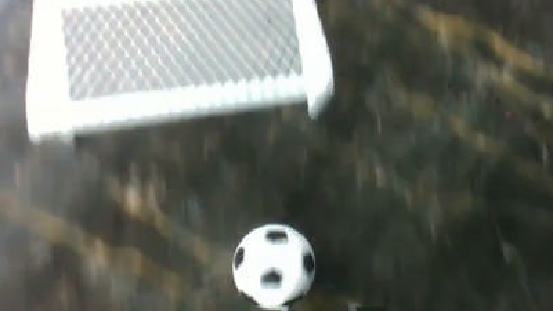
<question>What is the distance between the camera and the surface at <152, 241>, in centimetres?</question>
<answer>Approximately 31.5 centimetres.</answer>
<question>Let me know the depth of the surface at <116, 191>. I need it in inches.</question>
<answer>About 12.4 inches from the camera.</answer>
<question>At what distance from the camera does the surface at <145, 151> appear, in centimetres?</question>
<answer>The surface at <145, 151> sits about 31.8 centimetres away.</answer>
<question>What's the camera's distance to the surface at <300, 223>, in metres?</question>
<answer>The surface at <300, 223> sits about 0.322 metres away.</answer>
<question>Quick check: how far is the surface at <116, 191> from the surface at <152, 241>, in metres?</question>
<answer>Approximately 0.030 metres.</answer>
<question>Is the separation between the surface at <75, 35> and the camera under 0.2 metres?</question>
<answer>Nope</answer>
